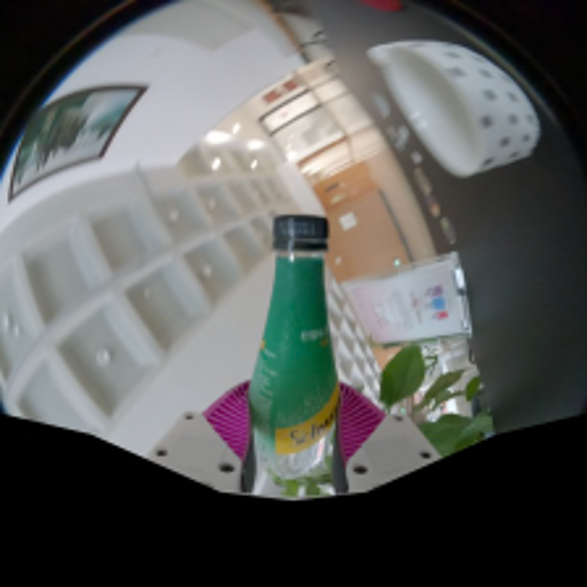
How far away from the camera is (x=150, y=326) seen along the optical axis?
96.78 inches

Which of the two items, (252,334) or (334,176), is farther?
(334,176)

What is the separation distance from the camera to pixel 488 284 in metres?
0.27

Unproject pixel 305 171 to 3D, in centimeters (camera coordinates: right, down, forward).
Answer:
(39.8, -419.9, 716.6)

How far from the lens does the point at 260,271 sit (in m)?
4.35

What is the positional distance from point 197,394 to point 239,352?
0.97m

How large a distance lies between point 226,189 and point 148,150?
2331 millimetres

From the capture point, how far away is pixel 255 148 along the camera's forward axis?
629.8 cm

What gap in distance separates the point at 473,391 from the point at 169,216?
4016 millimetres

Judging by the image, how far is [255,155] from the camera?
6502 mm

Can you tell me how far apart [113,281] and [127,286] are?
199mm

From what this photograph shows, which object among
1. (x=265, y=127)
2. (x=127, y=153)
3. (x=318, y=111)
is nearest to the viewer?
(x=127, y=153)

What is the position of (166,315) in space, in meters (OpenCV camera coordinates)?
(-1.713, 0.308, 2.738)

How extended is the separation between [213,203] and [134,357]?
10.977ft

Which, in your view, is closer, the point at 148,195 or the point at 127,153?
the point at 127,153

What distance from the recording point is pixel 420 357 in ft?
2.35

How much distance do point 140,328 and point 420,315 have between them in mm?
2580

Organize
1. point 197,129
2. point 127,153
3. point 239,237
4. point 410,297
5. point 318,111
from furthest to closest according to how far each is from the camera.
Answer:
point 318,111
point 239,237
point 197,129
point 127,153
point 410,297

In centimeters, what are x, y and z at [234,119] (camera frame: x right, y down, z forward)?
(-185.9, -544.5, 544.5)

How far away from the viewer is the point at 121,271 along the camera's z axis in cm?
210.0

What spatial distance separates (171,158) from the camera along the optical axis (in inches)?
118.42

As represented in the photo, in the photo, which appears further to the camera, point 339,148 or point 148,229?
point 339,148

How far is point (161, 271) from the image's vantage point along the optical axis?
2884mm
